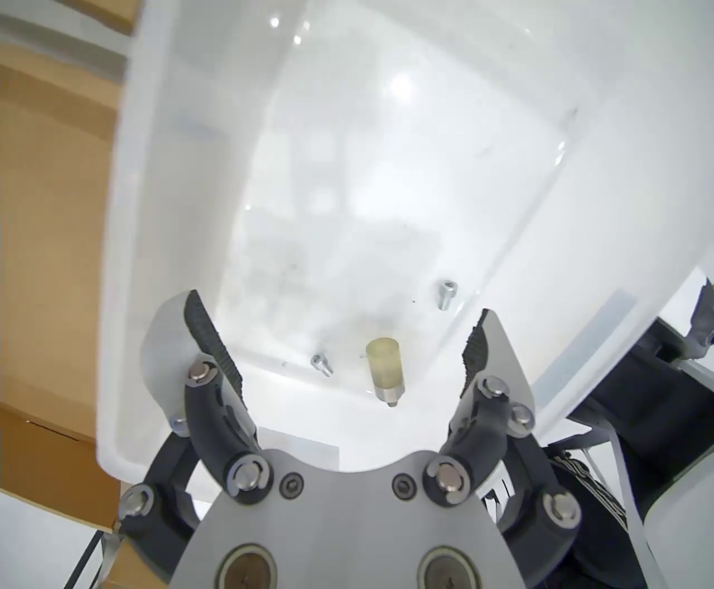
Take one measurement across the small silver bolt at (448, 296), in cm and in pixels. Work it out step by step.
Real size ≈ 2.1 cm
Endpoints: (448, 280), (448, 308)
Size in the image = 308 − 280 = 28 px
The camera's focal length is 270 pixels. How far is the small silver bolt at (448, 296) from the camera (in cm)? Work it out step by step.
Distance from the camera = focal length × real size / size in the image = 270 × 2.1 / 28 = 20.2 cm
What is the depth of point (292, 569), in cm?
4.5
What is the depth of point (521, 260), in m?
0.188
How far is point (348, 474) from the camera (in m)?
0.060
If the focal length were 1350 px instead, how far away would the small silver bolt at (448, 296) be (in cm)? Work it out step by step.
Distance from the camera = focal length × real size / size in the image = 1350 × 2.1 / 28 = 101.2 cm
